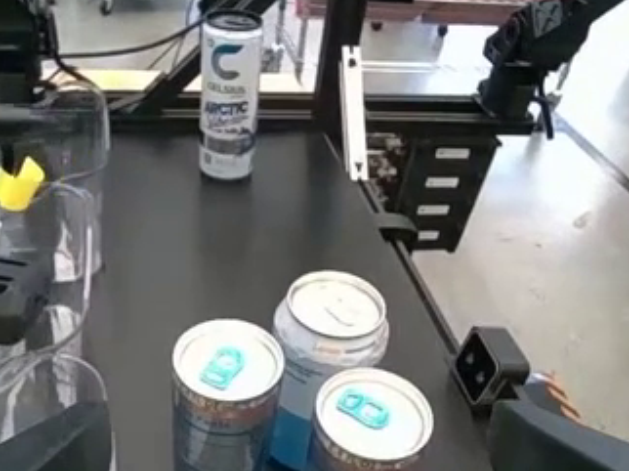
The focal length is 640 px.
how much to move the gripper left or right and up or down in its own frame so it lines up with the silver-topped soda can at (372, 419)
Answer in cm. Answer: right: 4.0, down: 7.7
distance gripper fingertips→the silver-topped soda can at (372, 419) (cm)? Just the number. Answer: 16.9
